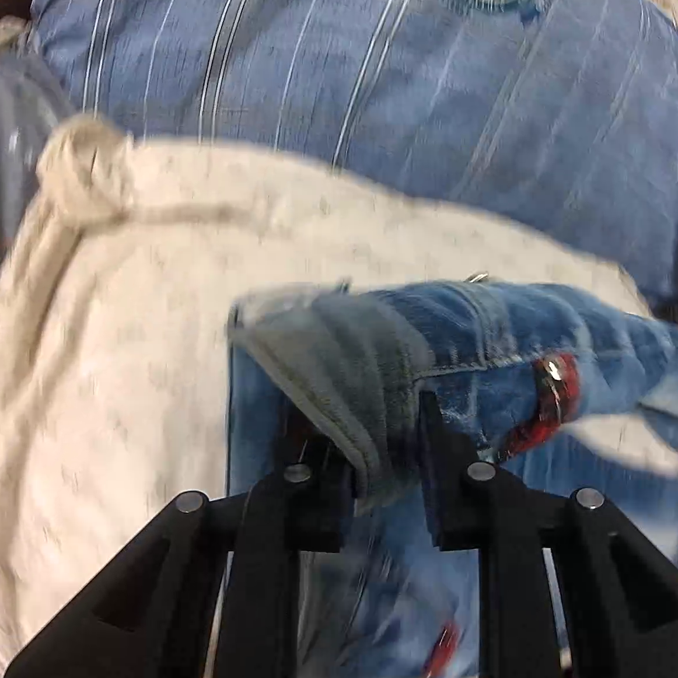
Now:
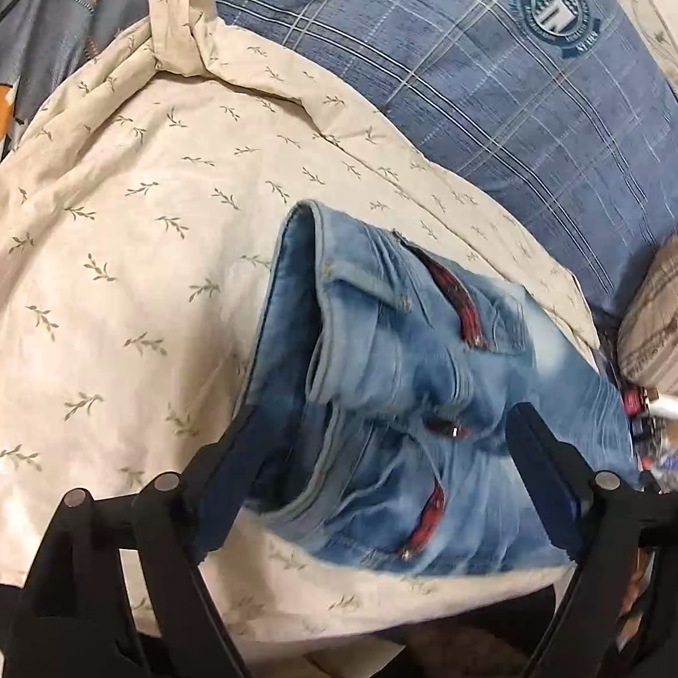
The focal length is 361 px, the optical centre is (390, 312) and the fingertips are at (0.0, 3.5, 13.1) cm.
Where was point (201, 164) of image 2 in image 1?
[137, 337]
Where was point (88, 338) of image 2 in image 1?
[88, 545]
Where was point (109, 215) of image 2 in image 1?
[71, 421]
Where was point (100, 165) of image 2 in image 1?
[43, 378]
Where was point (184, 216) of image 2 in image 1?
[132, 408]
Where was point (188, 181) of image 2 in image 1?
[129, 364]
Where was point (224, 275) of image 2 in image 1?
[180, 468]
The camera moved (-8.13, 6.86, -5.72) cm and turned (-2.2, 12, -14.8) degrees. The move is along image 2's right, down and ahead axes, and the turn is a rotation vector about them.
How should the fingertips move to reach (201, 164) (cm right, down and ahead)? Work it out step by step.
In image 1: (137, 337)
Lens distortion: too large to triangulate
Depth: about 22.7 cm
Right of the camera: about -14.2 cm
Down from the camera: about -11.1 cm
From the fingertips = (right, down, depth) - fingertips = (-14.2, -11.1, 22.7) - (0.0, 3.5, 13.1) = (-14.2, -14.6, 9.6) cm
Is that point where the fingertips would close? no
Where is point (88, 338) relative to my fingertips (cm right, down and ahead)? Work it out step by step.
In image 1: (88, 545)
Lens distortion: too large to triangulate
Depth: about 14.1 cm
Right of the camera: about -16.0 cm
Down from the camera: about 1.4 cm
From the fingertips = (right, down, depth) - fingertips = (-16.0, 1.4, 14.1) - (0.0, 3.5, 13.1) = (-16.0, -2.1, 1.0) cm
Is that point where the fingertips would close? no
